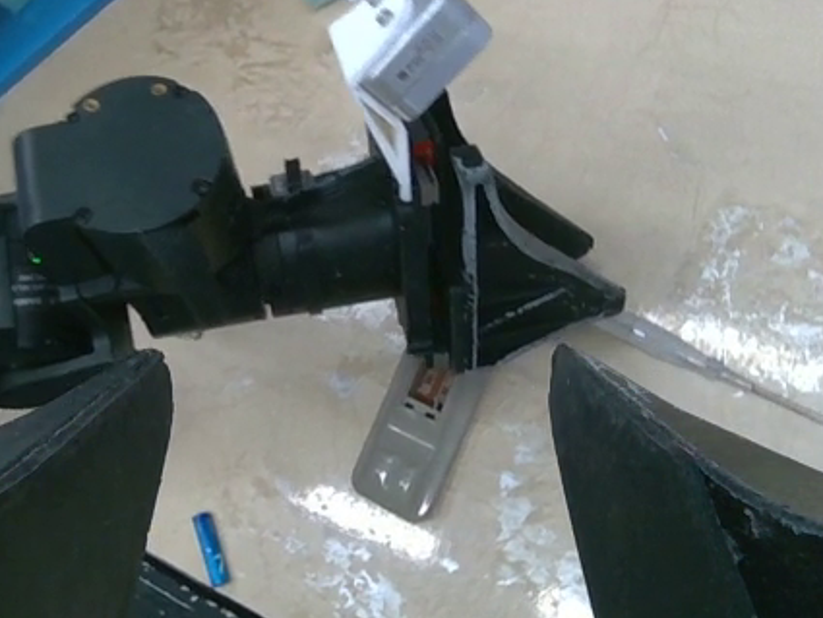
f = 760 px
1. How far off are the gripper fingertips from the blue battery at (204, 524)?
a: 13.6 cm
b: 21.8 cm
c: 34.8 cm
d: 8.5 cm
c
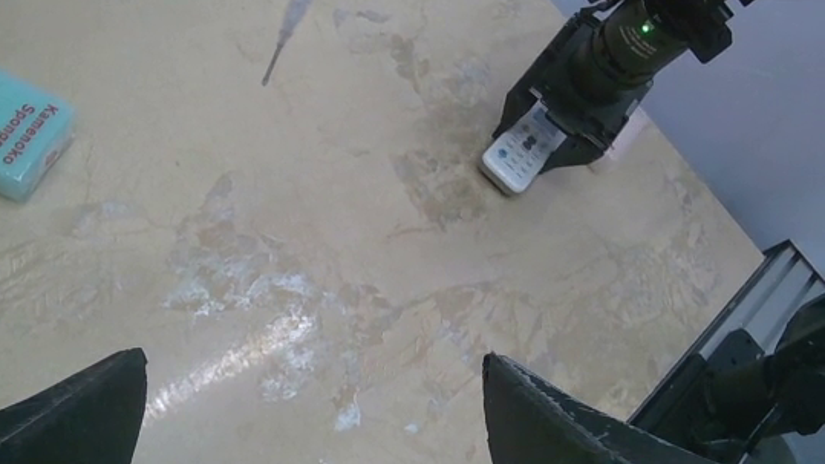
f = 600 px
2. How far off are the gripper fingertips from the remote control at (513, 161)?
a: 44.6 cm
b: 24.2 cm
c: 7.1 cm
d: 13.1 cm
a
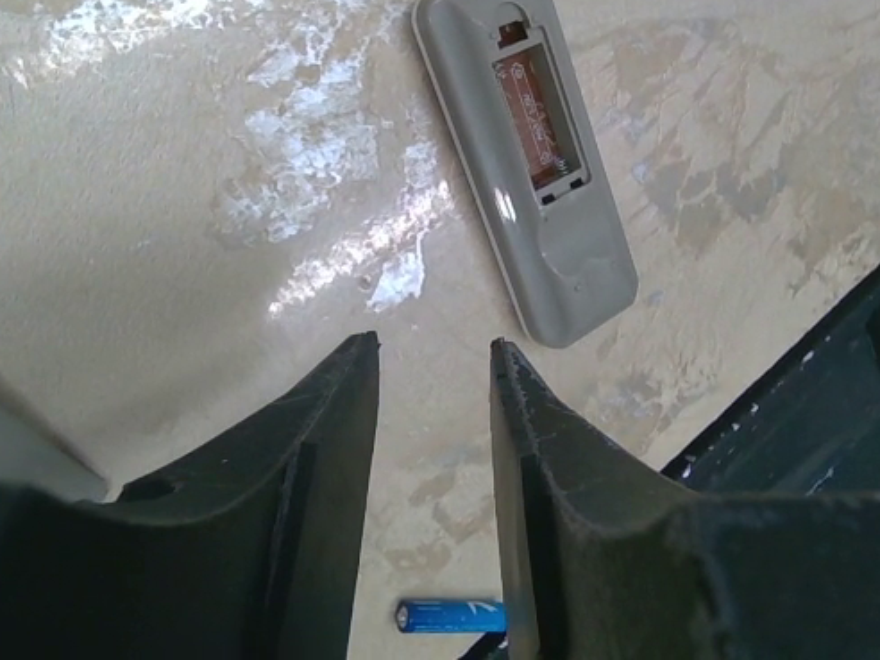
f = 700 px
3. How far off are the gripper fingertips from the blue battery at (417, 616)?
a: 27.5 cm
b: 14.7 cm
b
